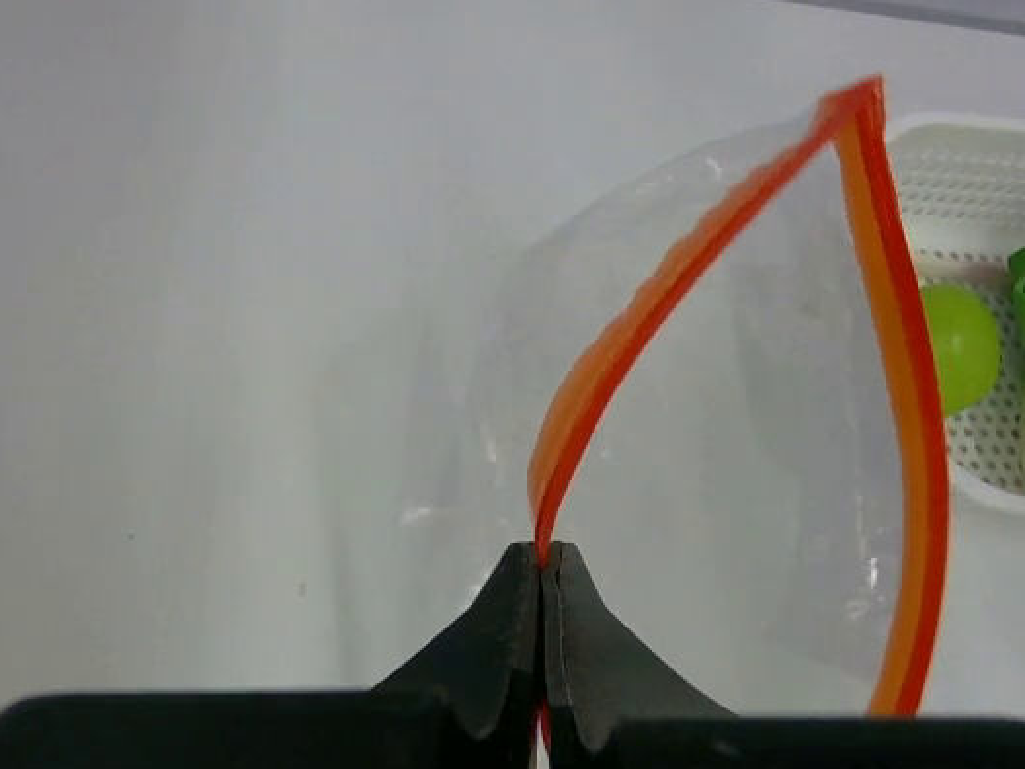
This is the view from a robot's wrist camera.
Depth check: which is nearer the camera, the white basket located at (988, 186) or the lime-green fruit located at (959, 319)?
lime-green fruit
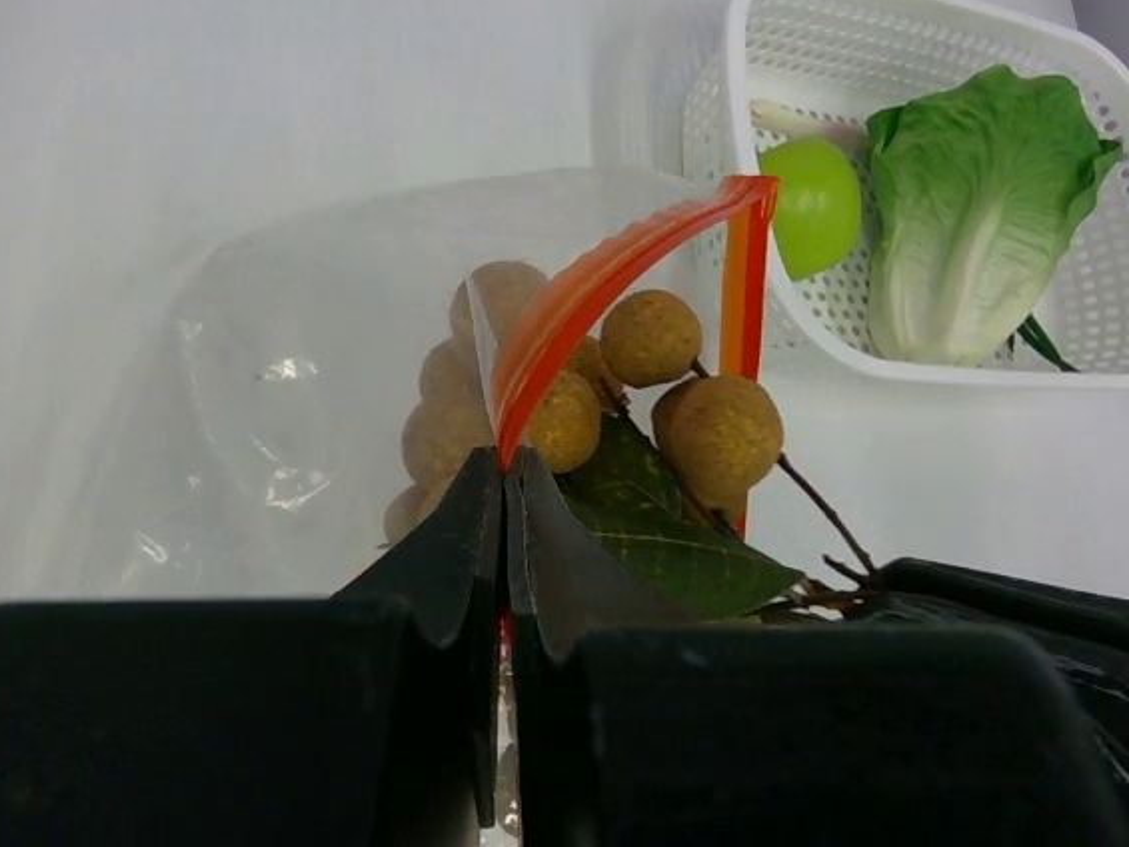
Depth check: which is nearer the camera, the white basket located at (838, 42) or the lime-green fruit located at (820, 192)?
lime-green fruit
